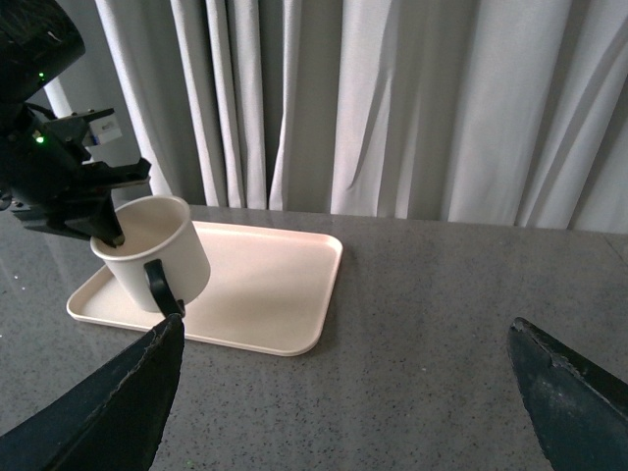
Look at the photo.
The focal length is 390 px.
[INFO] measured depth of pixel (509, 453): 0.309 m
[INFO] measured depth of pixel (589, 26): 0.433 m
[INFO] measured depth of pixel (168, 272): 0.354 m
